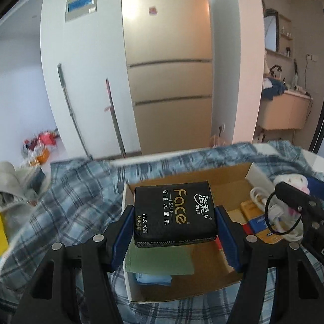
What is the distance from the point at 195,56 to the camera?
748 millimetres

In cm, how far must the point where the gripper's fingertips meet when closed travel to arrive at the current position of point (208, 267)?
11.1

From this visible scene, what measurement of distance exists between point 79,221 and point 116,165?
0.170 meters

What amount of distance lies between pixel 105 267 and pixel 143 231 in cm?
4.4

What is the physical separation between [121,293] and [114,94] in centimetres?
146.1

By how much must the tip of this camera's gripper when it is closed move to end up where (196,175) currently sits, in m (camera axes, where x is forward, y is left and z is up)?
(0.129, -0.049, 0.018)

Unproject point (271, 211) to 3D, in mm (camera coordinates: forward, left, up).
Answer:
(173, -158, -71)

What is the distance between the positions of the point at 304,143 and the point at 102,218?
219.7 centimetres

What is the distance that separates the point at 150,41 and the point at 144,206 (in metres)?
0.915

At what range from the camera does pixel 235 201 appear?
0.786ft

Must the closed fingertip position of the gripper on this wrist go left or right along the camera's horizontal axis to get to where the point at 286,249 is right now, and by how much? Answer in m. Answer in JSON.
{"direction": "right", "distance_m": 0.055}

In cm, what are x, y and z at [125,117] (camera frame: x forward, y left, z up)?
(144.0, 36.9, 44.0)

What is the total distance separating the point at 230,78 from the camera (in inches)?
40.22

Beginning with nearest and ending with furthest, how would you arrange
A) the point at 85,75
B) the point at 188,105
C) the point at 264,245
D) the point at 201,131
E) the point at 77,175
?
the point at 264,245 → the point at 77,175 → the point at 188,105 → the point at 201,131 → the point at 85,75

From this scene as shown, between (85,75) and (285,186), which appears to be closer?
(285,186)

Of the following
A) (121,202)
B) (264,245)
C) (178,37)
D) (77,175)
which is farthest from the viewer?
(178,37)

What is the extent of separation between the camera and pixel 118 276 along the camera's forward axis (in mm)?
155

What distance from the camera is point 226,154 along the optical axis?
1.165ft

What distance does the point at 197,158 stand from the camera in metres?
0.351

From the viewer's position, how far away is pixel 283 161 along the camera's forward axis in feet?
0.858

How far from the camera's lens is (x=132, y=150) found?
1663 millimetres

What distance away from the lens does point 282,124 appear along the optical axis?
1152mm

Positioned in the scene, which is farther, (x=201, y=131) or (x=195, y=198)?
(x=201, y=131)

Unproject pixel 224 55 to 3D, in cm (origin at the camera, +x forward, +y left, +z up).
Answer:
(100.4, -50.5, 92.6)

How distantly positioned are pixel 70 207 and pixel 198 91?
92.4cm

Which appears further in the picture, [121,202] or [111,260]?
[121,202]

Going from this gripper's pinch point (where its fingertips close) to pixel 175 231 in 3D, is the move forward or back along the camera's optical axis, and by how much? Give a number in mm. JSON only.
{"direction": "back", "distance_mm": 30}
